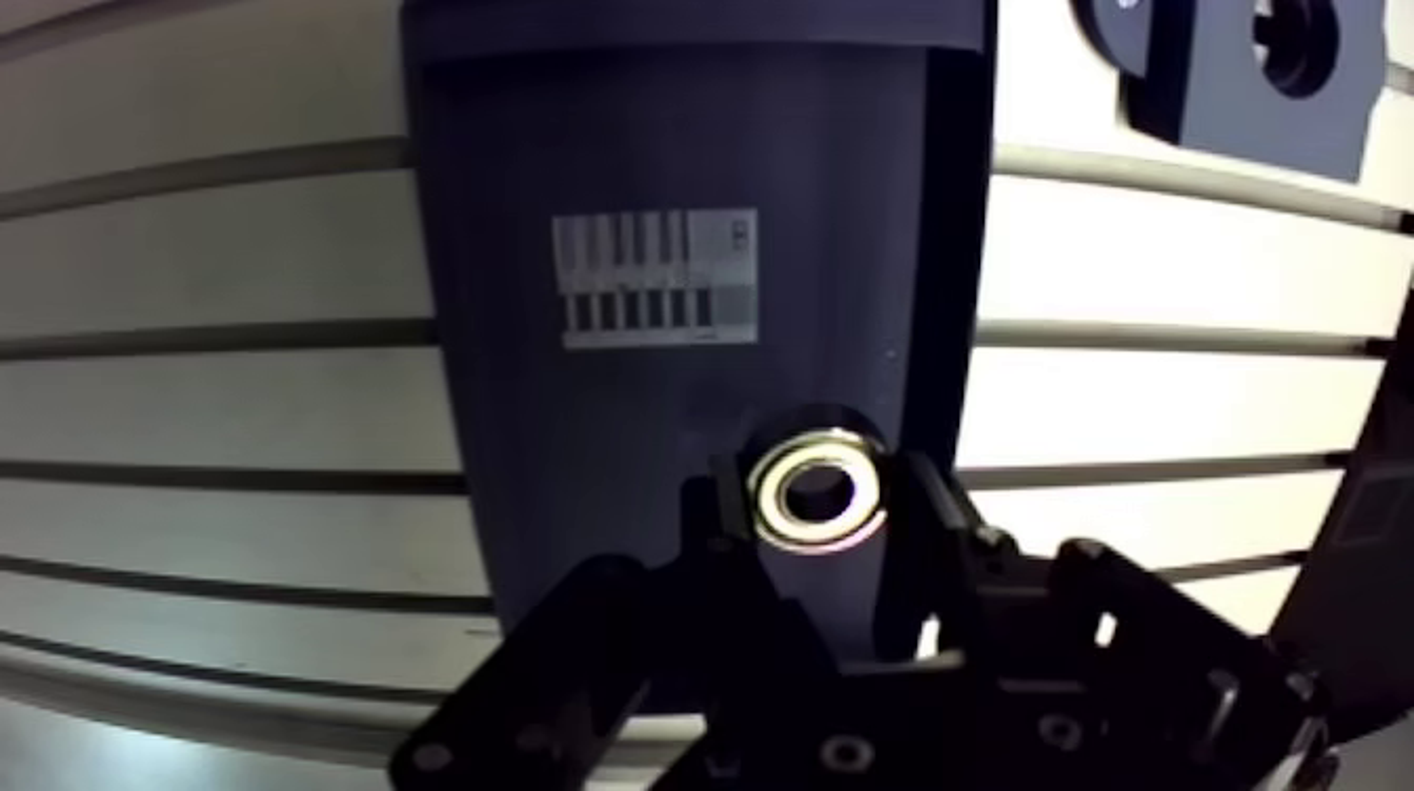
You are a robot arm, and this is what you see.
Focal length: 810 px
**Whats the length of the white barcode label
1: 5.1cm
2: 9.6cm**
1

**Compute the depth of the dark housing in camera coordinates.
1: 15.5cm
2: 7.2cm**
1

**What is the Euclidean distance between the dark housing at (1242, 78) and the dark rectangular tray at (630, 150)?
1: 22.2cm
2: 31.2cm
3: 15.8cm**
3

